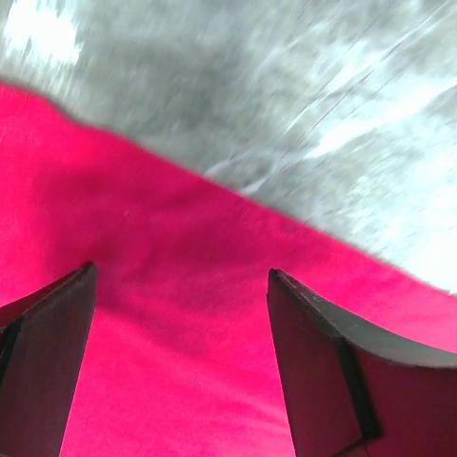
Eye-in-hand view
How far into the scene is the cloth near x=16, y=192, counting from the camera? I need it in cm.

Around 13.6 cm

Which way is the cloth from the fingertips, left or right, and how far? I need it in cm.

Left 6.0 cm

